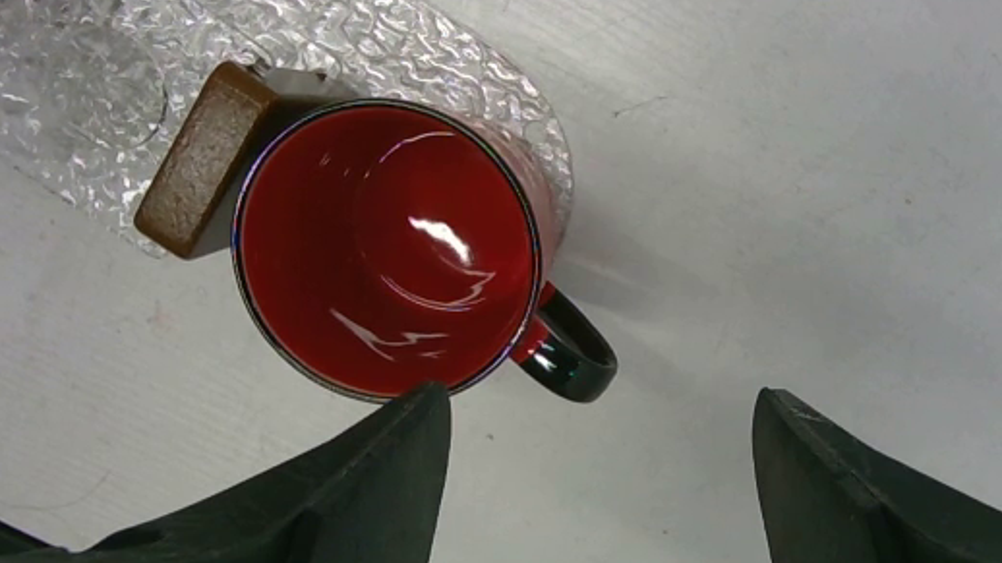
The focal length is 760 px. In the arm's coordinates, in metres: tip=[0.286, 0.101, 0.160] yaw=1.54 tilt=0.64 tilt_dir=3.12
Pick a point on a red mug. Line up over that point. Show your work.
Red mug: at (387, 244)
Where the gripper would land: (608, 265)
Gap right in the picture ≈ -0.084 m
Gap up in the picture ≈ 0.010 m
Picture right, in the arm's axes = (cos(yaw), sin(yaw)) = (cos(1.54), sin(1.54)) = (0.031, 1.000)
Picture up, in the arm's axes = (-sin(yaw), cos(yaw)) = (-1.000, 0.031)
Move = gap right × picture right + gap up × picture up = -0.084 × (0.031, 1.000) + 0.010 × (-1.000, 0.031) = (-0.013, -0.084) m
Target = tip + move = (0.286, 0.101) + (-0.013, -0.084) = (0.273, 0.017) m
Distance to move = √((-0.013)² + (-0.084)²) = 0.085 m
Already lined up (within 0.02 m)? 0.085 ≥ 0.02, so no
